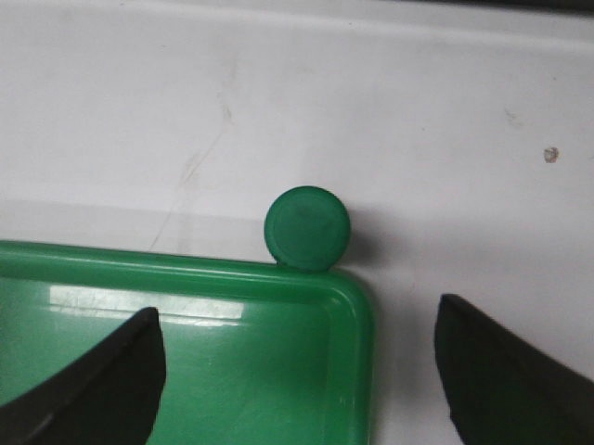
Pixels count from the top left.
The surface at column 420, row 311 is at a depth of 10.7 in.
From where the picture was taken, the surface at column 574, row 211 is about 10.9 in away.
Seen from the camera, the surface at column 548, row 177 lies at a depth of 11.0 in.
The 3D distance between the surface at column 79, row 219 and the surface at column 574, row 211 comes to 11.8 in.
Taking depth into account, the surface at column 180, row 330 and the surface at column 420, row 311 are 5.6 in apart.
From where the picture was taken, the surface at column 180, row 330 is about 10.7 in away.
